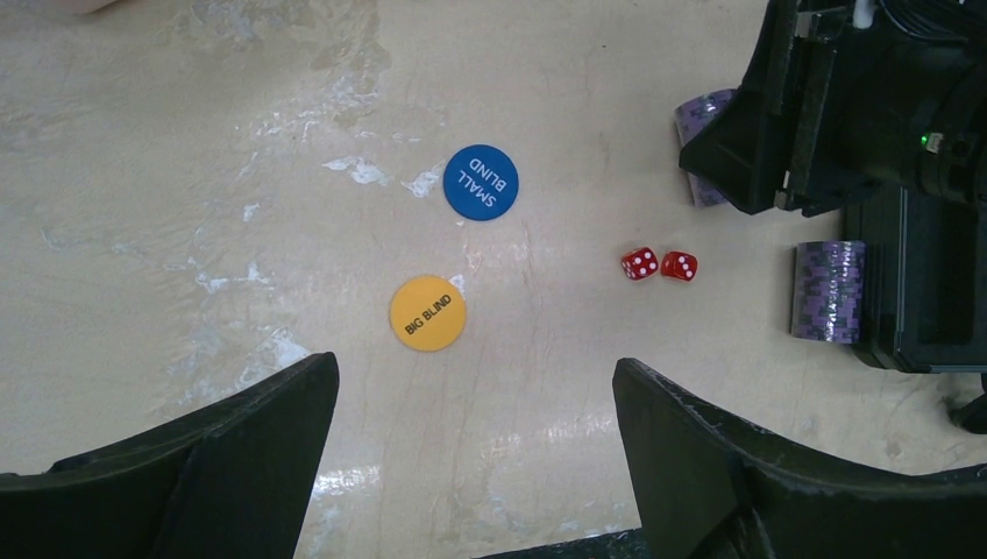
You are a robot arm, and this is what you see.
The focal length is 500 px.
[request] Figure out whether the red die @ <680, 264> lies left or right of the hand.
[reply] right
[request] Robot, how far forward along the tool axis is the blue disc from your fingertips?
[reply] 18.9 cm
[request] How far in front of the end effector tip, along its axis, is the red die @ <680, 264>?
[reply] 14.9 cm
